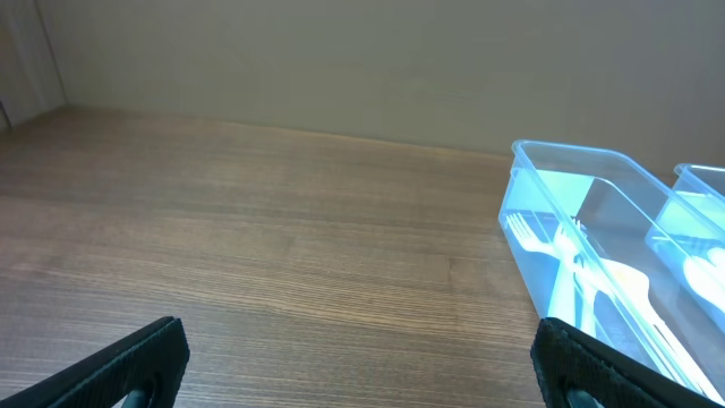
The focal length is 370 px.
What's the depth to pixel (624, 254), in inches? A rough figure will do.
16 in

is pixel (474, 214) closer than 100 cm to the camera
Yes

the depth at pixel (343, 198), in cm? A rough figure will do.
46 cm

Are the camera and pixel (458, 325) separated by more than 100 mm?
Yes

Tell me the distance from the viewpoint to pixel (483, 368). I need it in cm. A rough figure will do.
28 cm

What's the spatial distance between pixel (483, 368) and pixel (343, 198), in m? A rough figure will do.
0.25 m

